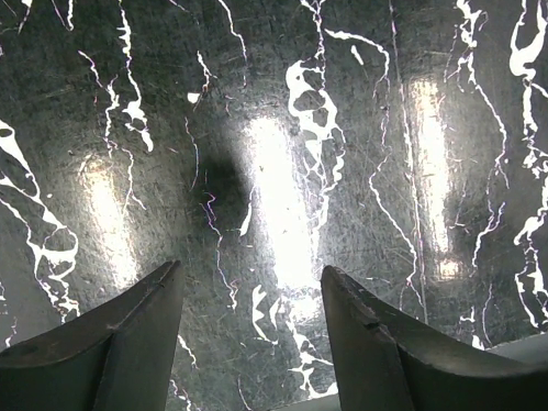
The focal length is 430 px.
I'm wondering how far the surface at (165, 31) is from the surface at (230, 141). I need it in millimetres. Tell me briefly.
About 64 millimetres apart.
Need depth of the surface at (279, 366) from the camera. I need it in millimetres. Tell me briefly.
263 millimetres from the camera.
what depth is the surface at (426, 170) at
I need it in millimetres. Answer in a sentence.
The surface at (426, 170) sits about 254 millimetres away.
